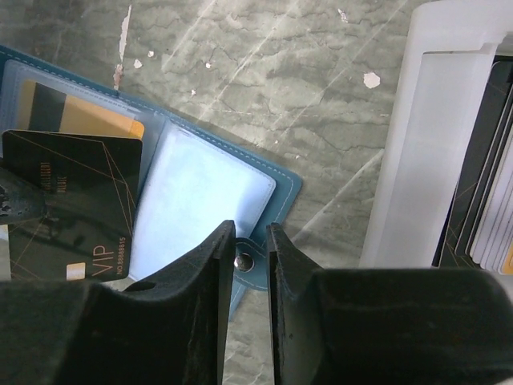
does the gripper need to shift left to line up with the black VIP card seen at (86,174)
Yes or no?

yes

How far ahead along the tool axis is the black VIP card seen at (86,174) from the TCP in cm? Tell me briefly.

Roughly 1.7 cm ahead of the tips.

